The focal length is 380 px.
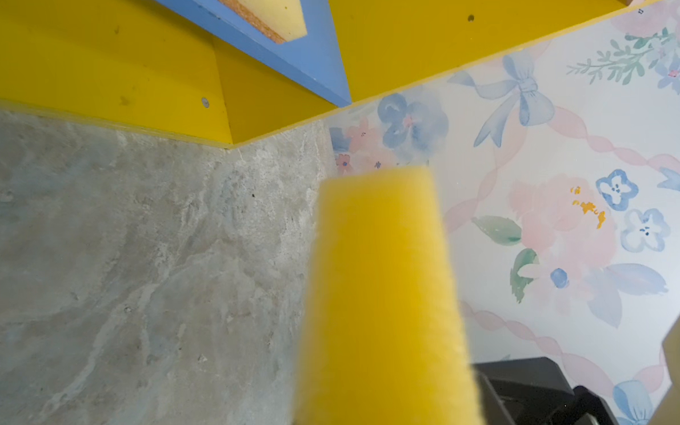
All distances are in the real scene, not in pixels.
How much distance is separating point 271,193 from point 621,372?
601 mm

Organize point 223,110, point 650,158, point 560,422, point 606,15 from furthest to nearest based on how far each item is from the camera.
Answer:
point 650,158 → point 223,110 → point 606,15 → point 560,422

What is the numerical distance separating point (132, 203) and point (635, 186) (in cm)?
68.7

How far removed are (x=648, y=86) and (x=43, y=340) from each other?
791mm

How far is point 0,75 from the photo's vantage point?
238 millimetres

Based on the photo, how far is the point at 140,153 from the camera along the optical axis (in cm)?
32.3

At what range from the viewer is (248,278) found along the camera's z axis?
1.344 feet

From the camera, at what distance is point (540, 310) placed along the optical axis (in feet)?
2.05

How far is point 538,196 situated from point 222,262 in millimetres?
521

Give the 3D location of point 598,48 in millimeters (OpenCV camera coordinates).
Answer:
(456, -271, 592)

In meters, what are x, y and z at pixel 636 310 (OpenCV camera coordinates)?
(0.478, 0.149, 0.564)

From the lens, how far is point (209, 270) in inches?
14.34

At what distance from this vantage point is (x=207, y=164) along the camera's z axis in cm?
39.1

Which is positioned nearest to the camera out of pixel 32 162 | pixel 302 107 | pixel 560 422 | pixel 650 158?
pixel 560 422

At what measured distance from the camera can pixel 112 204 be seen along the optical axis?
29.4 cm

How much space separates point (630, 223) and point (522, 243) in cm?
17.5

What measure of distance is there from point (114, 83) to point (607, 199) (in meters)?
0.68

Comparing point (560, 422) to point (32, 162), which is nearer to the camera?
point (560, 422)

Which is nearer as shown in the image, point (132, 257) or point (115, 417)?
point (115, 417)

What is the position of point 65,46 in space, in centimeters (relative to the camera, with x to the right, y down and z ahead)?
(-17.4, -10.3, 27.2)

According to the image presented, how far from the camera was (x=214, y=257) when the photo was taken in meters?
0.37

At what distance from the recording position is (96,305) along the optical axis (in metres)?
0.27

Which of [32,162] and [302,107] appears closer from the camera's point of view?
[32,162]
